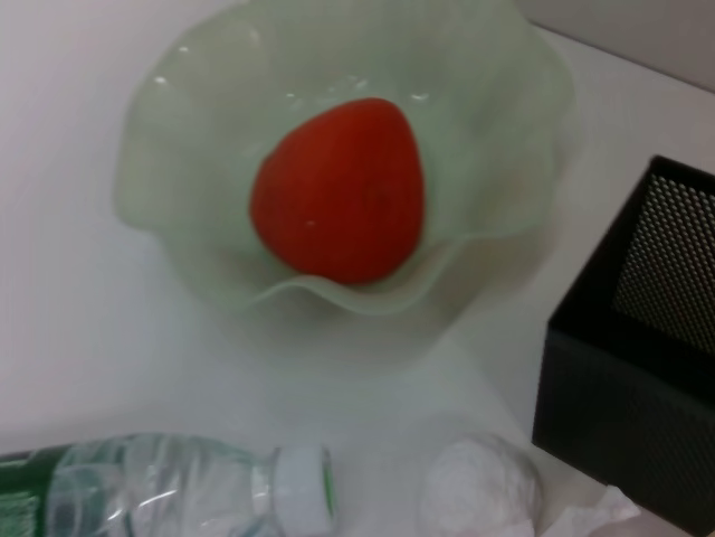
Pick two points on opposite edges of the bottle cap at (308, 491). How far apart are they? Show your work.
Actual size ≈ 2.2 cm
Endpoints: (273, 491), (332, 491)
Apparent size = 332 − 273 = 59 px
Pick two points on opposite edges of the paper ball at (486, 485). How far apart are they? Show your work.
Actual size ≈ 4.6 cm
Endpoints: (422, 485), (540, 485)
Apparent size = 540 − 422 = 118 px
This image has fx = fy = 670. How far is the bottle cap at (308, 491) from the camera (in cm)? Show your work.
Distance from the camera = focal length × actual size / apparent size = 670 × 2.2 / 59 = 25.0 cm
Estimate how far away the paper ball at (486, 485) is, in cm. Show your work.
Distance from the camera = focal length × actual size / apparent size = 670 × 4.6 / 118 = 26.1 cm
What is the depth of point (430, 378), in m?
0.30
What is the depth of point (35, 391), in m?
0.33
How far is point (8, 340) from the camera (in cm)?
35.1
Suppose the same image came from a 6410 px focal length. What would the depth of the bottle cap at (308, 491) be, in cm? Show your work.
Distance from the camera = focal length × actual size / apparent size = 6410 × 2.2 / 59 = 239.0 cm
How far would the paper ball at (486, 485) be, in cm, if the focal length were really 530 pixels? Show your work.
Distance from the camera = focal length × actual size / apparent size = 530 × 4.6 / 118 = 20.7 cm
